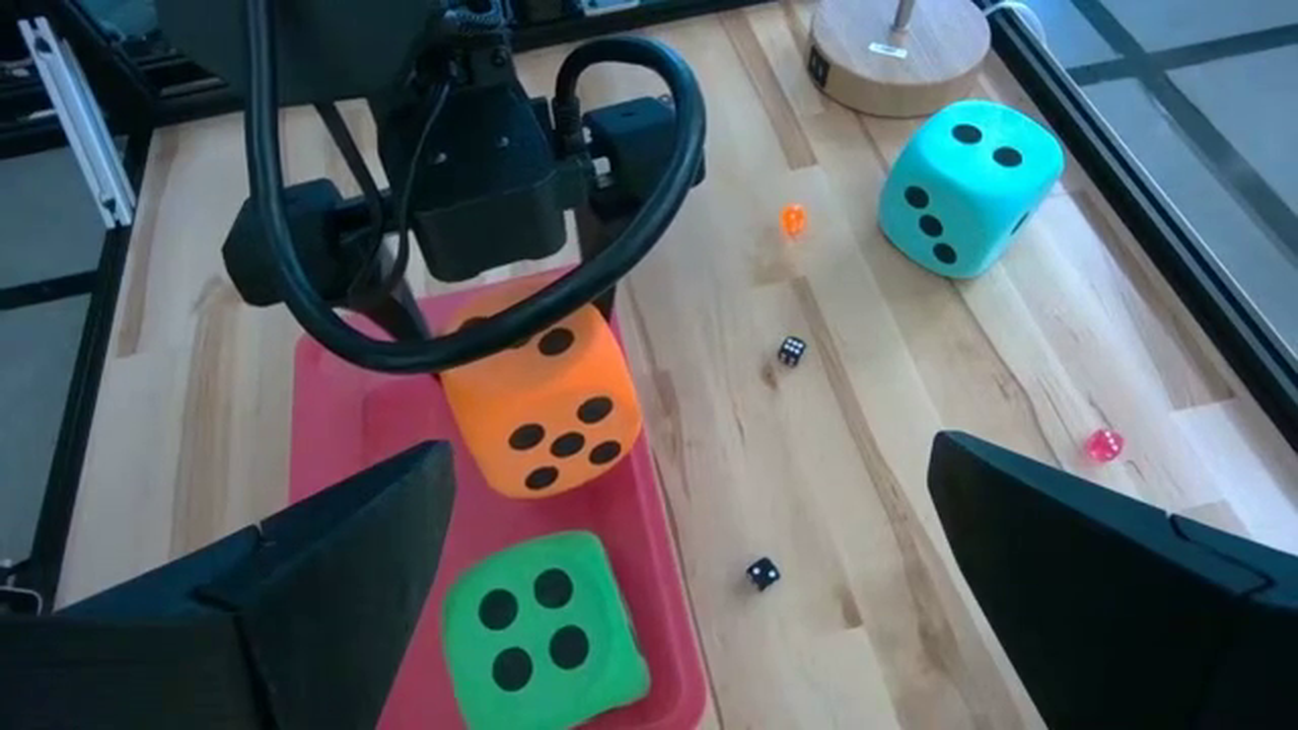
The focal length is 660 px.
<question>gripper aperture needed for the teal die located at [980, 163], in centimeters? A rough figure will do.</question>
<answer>approx. 8 centimeters</answer>
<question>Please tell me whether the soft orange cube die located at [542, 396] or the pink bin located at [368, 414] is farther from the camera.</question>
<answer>the pink bin</answer>
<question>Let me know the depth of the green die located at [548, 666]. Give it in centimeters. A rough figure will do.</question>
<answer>approx. 28 centimeters</answer>
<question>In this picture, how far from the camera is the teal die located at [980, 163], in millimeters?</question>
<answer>approx. 393 millimeters</answer>
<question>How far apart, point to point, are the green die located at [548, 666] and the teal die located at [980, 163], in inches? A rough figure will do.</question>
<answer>approx. 14 inches</answer>
